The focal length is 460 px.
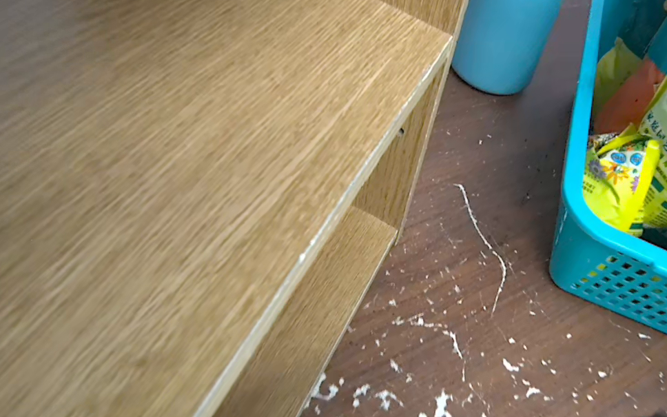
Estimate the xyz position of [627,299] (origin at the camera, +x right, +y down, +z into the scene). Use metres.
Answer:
(0.223, 0.064, 0.312)

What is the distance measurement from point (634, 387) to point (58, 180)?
0.361m

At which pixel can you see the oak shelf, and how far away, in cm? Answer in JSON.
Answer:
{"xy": [53, 129], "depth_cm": 17.2}

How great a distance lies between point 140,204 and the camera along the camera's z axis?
157mm

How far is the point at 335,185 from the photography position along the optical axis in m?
0.167

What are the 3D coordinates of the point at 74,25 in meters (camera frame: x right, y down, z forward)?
(-0.092, -0.062, 0.202)

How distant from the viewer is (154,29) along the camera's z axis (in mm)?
206

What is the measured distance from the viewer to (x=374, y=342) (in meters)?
0.315

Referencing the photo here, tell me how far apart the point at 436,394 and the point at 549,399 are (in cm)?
8.3

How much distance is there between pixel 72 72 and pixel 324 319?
0.177 m

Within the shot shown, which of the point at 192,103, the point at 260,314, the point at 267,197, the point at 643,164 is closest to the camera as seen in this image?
the point at 260,314

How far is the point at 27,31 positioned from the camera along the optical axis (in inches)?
7.79

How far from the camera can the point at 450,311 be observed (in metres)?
0.332

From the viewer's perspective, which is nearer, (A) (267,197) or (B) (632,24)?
(A) (267,197)

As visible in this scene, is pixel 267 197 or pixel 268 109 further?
pixel 268 109

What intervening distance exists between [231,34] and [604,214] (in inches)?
9.73

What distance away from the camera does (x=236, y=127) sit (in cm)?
17.9

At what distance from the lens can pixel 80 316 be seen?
13.4 centimetres
